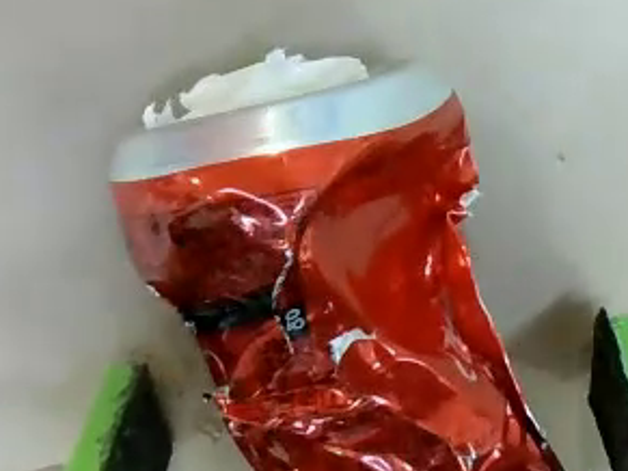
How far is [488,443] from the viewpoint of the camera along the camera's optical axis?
11.4cm

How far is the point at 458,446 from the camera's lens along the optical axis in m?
0.114

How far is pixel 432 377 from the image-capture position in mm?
112

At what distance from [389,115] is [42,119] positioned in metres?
0.070

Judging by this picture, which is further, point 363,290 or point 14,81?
point 14,81

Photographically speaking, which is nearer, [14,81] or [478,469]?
[478,469]

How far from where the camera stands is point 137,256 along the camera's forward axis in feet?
0.359

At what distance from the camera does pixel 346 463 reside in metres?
0.118

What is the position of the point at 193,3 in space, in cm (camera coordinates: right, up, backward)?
(-2.2, 4.1, -13.4)

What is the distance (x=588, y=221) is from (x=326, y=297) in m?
0.064

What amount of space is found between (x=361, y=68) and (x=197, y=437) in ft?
0.264

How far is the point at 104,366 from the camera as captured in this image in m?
0.152

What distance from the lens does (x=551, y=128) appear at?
5.51 inches

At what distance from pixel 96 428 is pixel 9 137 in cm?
5.7

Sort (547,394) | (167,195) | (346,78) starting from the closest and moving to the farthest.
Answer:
1. (167,195)
2. (346,78)
3. (547,394)

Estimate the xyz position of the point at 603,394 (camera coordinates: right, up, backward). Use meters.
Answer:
(0.053, -0.030, -0.137)

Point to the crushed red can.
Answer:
(337,338)

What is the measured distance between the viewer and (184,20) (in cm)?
13.5
